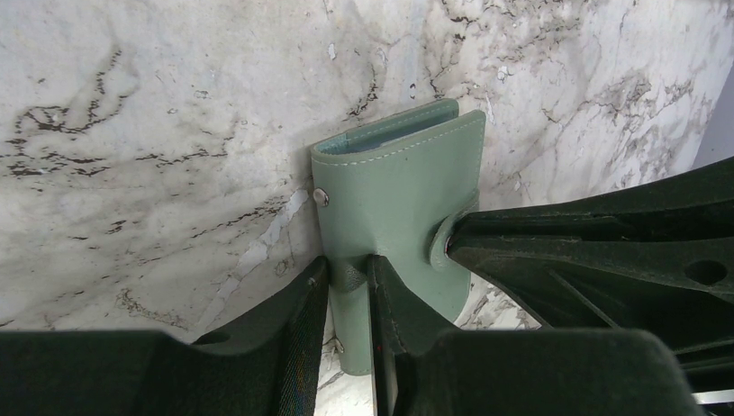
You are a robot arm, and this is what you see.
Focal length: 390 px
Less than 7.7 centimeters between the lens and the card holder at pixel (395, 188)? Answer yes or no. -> No
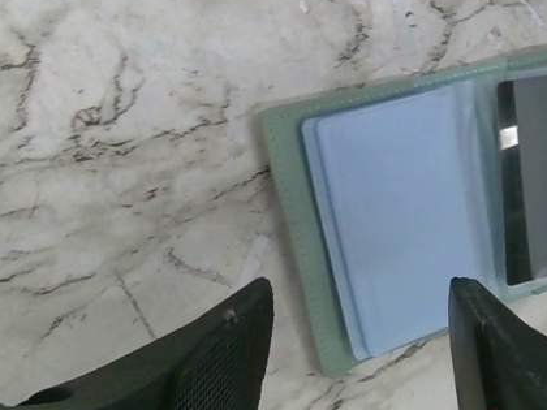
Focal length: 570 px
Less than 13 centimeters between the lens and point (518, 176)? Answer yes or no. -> No
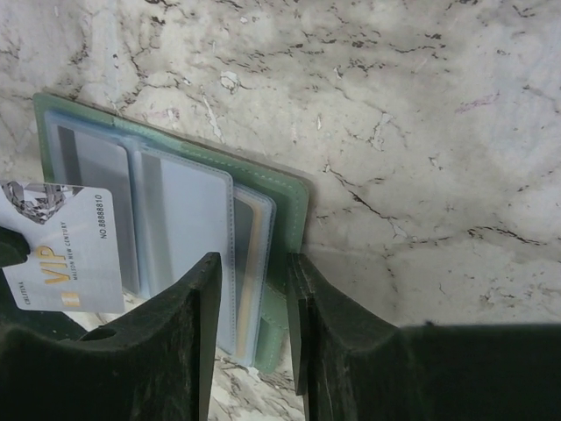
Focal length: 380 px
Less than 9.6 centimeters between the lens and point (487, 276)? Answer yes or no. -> No
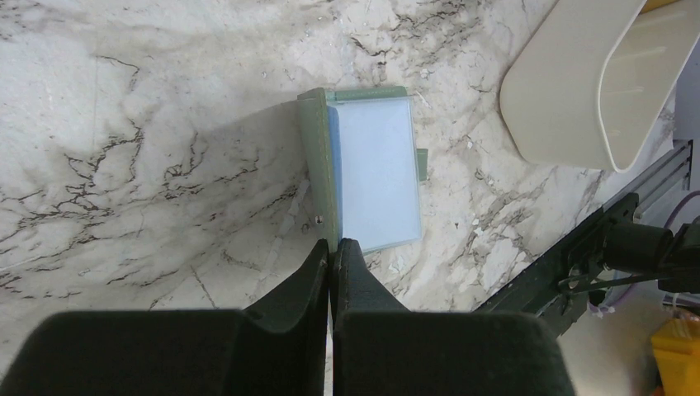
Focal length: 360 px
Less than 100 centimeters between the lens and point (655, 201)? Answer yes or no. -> Yes
